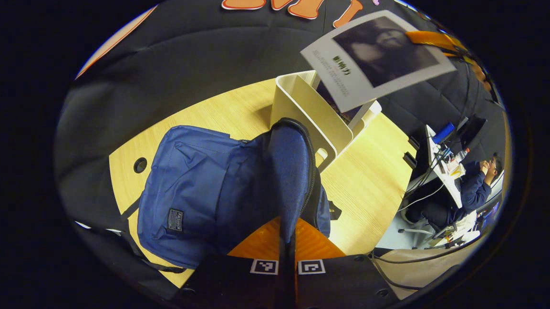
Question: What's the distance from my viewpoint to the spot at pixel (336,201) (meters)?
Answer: approx. 0.375 meters

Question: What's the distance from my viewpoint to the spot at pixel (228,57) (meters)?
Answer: approx. 0.372 meters

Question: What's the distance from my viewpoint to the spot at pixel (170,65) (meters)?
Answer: approx. 0.256 meters

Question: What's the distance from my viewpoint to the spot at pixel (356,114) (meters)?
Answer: approx. 0.331 meters

